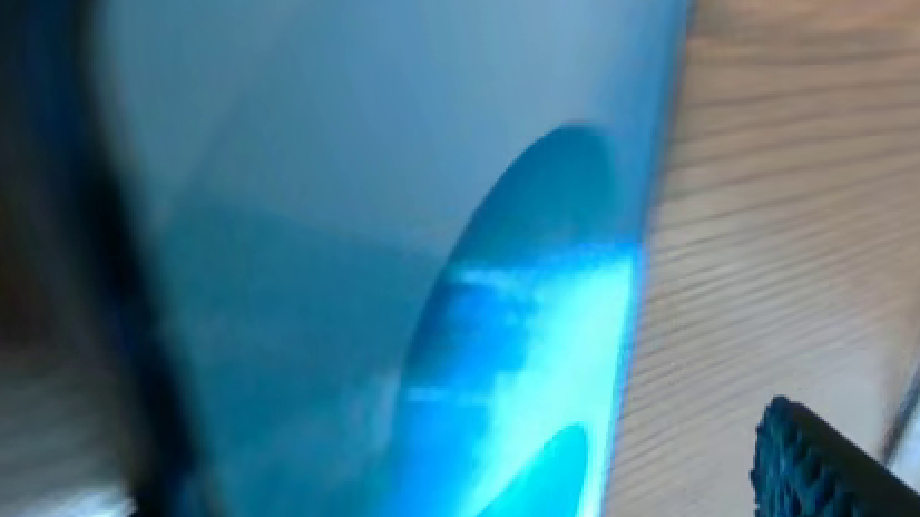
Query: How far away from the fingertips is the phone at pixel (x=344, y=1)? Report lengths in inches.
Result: Approximately 2.4 inches.
